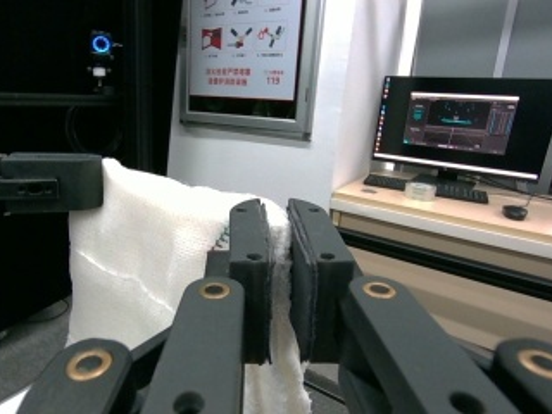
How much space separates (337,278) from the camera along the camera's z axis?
0.265 ft

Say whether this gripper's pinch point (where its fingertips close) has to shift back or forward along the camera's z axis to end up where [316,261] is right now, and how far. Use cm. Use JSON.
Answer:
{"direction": "back", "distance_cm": 3.3}

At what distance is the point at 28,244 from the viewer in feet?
4.857

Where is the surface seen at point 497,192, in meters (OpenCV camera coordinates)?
(0.851, -0.057, 1.521)

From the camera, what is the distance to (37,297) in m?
1.577

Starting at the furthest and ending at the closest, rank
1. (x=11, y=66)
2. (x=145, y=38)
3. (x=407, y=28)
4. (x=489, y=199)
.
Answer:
(x=407, y=28) → (x=489, y=199) → (x=145, y=38) → (x=11, y=66)

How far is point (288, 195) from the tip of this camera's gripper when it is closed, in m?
1.363

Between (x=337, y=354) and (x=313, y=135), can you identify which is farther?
(x=313, y=135)

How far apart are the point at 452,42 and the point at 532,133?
545mm

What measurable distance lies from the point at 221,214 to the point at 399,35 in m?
1.830

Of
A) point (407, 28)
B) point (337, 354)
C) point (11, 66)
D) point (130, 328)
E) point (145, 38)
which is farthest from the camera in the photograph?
point (407, 28)

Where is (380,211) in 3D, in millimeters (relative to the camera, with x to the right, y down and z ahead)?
(348, 14, 1301)

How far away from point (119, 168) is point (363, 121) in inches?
57.57

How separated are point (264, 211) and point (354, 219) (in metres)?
1.301

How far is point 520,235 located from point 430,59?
3.134ft

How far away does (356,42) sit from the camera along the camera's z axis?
1.308 metres

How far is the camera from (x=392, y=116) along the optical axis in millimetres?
1644

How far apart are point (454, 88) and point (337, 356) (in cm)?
164.8

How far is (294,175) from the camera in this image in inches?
56.97

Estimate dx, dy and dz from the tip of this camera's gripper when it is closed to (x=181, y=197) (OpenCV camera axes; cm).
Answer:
(-3.6, -1.0, 3.3)

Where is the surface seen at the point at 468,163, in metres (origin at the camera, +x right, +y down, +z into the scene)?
(0.747, -0.172, 1.531)

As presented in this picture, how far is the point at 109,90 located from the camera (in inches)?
54.05

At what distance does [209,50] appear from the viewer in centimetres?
152.5

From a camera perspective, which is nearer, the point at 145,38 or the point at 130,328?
the point at 130,328

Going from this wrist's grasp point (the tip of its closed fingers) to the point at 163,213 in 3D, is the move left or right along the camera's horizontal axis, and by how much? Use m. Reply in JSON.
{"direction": "left", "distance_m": 0.044}

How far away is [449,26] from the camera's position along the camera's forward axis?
1.675 m
